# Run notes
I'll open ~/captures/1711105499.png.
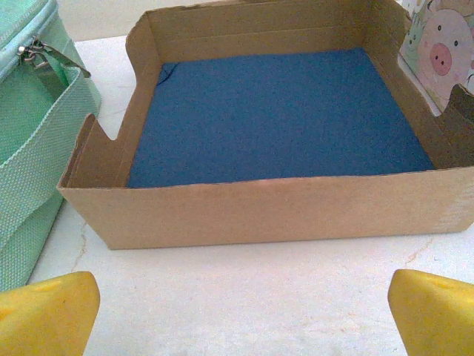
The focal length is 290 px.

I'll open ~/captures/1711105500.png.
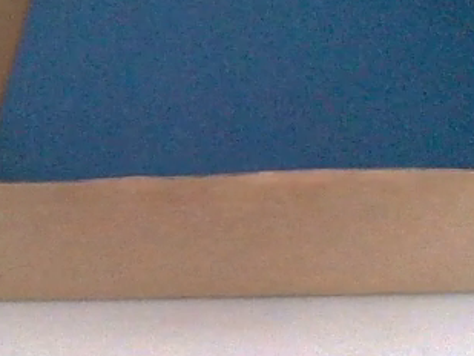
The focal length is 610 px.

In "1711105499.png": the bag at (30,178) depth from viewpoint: 15.2 centimetres
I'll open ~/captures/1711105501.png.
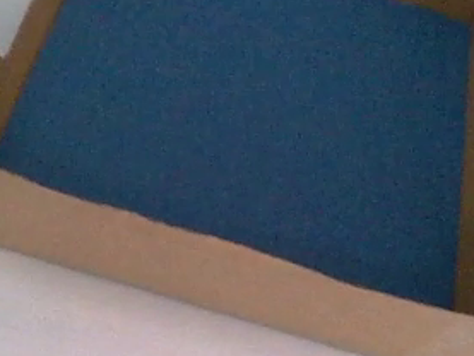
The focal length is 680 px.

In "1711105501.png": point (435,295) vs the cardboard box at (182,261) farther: point (435,295)
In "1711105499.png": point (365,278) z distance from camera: 14.9 centimetres
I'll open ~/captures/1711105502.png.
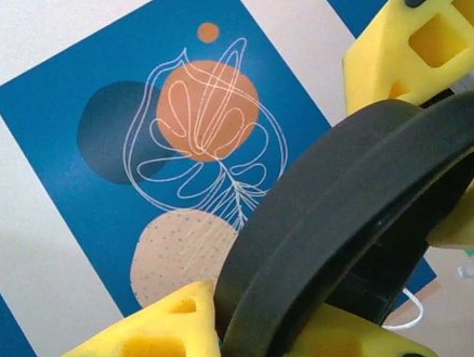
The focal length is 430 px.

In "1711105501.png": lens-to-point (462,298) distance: 28.1 centimetres
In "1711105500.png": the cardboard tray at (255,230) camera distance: 14.2 centimetres
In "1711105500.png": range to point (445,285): 16.7 centimetres
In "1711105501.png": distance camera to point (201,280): 24.0 centimetres
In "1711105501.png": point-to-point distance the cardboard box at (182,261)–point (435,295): 12.1 centimetres
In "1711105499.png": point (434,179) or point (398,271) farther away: point (434,179)
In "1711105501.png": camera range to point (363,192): 30.7 centimetres
